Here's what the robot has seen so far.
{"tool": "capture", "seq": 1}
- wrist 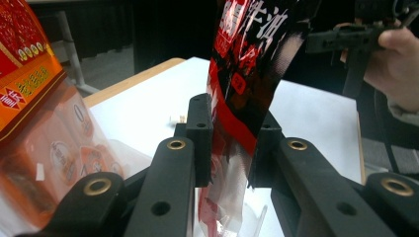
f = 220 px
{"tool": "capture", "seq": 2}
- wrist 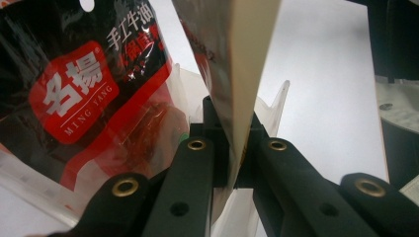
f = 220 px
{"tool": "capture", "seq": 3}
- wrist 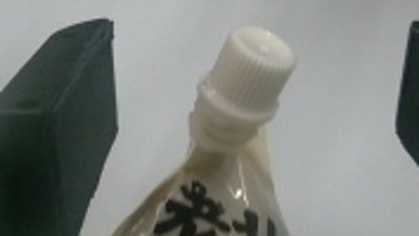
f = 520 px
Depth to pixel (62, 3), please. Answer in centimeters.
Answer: 32.4
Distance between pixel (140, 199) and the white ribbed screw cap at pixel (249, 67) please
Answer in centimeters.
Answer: 15.6
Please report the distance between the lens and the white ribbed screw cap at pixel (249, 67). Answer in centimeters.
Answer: 9.9
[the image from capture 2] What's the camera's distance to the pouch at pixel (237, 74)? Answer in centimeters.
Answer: 6.8
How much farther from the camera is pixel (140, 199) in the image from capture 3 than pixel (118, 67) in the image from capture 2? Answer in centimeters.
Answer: 12.6
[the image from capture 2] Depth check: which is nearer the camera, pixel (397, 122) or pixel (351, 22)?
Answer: pixel (397, 122)
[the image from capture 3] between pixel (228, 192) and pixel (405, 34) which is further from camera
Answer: pixel (405, 34)
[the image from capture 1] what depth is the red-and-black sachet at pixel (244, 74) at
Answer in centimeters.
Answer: 7.4
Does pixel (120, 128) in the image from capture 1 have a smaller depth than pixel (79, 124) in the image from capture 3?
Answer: no
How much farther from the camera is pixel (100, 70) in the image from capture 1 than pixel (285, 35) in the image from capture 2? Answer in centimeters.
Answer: 165.7
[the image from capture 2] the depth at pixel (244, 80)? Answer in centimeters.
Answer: 6.9
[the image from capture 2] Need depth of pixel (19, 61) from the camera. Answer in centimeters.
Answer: 7.0
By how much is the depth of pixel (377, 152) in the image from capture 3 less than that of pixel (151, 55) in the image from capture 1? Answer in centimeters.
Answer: 130.9
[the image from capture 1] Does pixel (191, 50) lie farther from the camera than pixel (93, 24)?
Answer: no
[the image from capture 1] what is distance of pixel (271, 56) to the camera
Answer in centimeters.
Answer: 6.4
